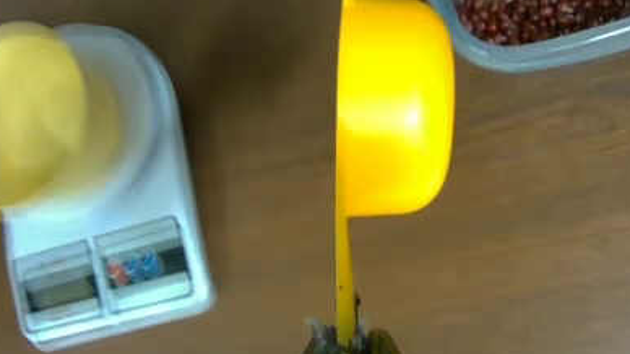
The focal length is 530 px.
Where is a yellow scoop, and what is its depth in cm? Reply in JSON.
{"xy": [395, 72], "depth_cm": 11.1}
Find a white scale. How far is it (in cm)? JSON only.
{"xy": [103, 249], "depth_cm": 36.9}
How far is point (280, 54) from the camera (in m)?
0.380
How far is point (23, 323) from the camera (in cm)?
38.4
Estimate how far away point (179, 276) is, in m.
0.355
